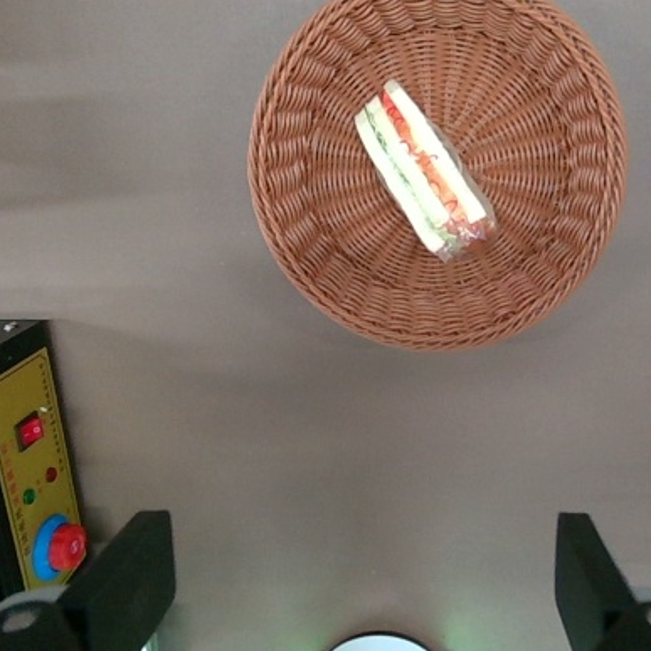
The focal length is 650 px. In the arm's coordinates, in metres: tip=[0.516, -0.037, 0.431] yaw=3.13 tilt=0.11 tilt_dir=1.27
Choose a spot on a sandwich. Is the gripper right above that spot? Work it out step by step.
Sandwich: at (426, 175)
Going straight down, the gripper lands at: (416, 242)
Gap right in the picture ≈ 0.010 m
Gap up in the picture ≈ 0.062 m
Picture right, in the arm's axes = (cos(yaw), sin(yaw)) = (cos(3.13), sin(3.13)) = (-1.000, 0.012)
Picture up, in the arm's axes = (-sin(yaw), cos(yaw)) = (-0.012, -1.000)
Move = gap right × picture right + gap up × picture up = 0.010 × (-1.000, 0.012) + 0.062 × (-0.012, -1.000) = (-0.011, -0.062) m
Goal = tip + move = (0.516, -0.037) + (-0.011, -0.062) = (0.505, -0.099) m
Length of the move = √((-0.011)² + (-0.062)²) = 0.063 m
Lined up (within 0.02 m)? 0.063 ≥ 0.02, so no
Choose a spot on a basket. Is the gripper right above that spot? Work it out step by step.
Basket: at (332, 254)
Going straight down, the gripper lands at: (416, 242)
Gap right in the picture ≈ -0.073 m
Gap up in the picture ≈ -0.010 m
Picture right, in the arm's axes = (cos(yaw), sin(yaw)) = (cos(3.13), sin(3.13)) = (-1.000, 0.012)
Picture up, in the arm's axes = (-sin(yaw), cos(yaw)) = (-0.012, -1.000)
Move = gap right × picture right + gap up × picture up = -0.073 × (-1.000, 0.012) + (-0.010) × (-0.012, -1.000) = (0.073, 0.009) m
Goal = tip + move = (0.516, -0.037) + (0.073, 0.009) = (0.589, -0.028) m
Length of the move = √(0.073² + 0.009²) = 0.074 m
Lined up (within 0.02 m)? 0.074 ≥ 0.02, so no
